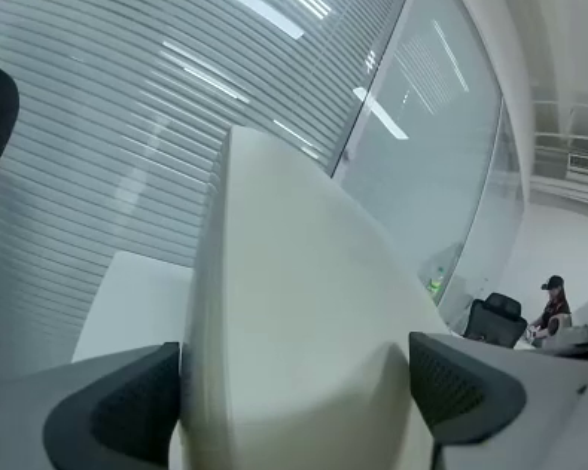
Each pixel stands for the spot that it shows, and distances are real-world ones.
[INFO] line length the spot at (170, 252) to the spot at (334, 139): 0.467 metres
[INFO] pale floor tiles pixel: Pale floor tiles not visible
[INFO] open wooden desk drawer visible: No
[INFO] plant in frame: No
